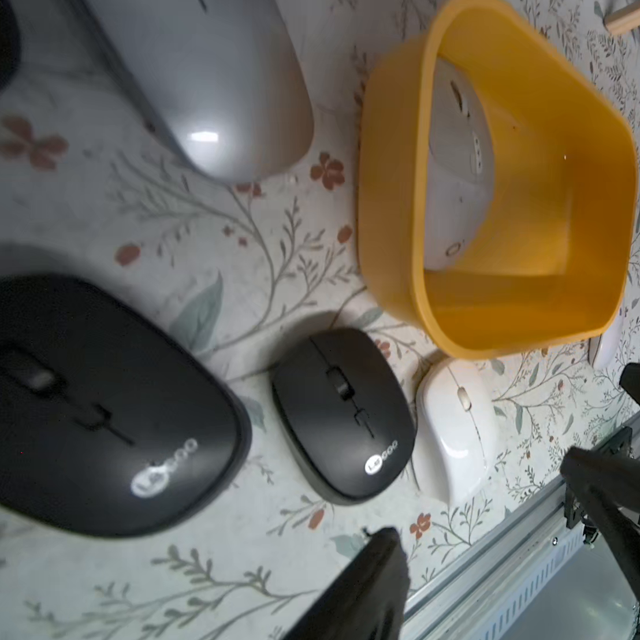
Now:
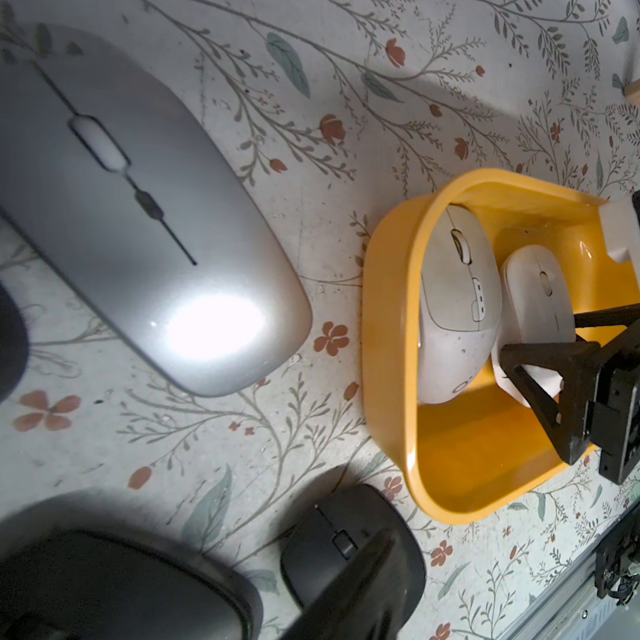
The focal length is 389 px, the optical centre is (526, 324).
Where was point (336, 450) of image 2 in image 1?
[328, 293]
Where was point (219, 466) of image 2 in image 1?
[211, 270]
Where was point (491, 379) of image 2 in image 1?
[478, 269]
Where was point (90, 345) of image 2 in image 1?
[81, 85]
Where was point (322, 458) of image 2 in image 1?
[314, 297]
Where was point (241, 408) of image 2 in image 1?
[235, 214]
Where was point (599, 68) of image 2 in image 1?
out of view
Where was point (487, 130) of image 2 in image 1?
hidden
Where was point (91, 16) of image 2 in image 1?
out of view
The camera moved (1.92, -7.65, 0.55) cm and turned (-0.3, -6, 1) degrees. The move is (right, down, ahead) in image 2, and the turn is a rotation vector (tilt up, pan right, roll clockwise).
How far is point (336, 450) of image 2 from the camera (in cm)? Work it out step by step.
Same point in image 1: (328, 293)
Lens distortion: small, but non-square pixels can throw off triangulation
Estimated depth ≈ 20.4 cm
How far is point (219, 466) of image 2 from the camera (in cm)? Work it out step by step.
Same point in image 1: (211, 270)
Lens distortion: small, but non-square pixels can throw off triangulation
Estimated depth ≈ 16.6 cm
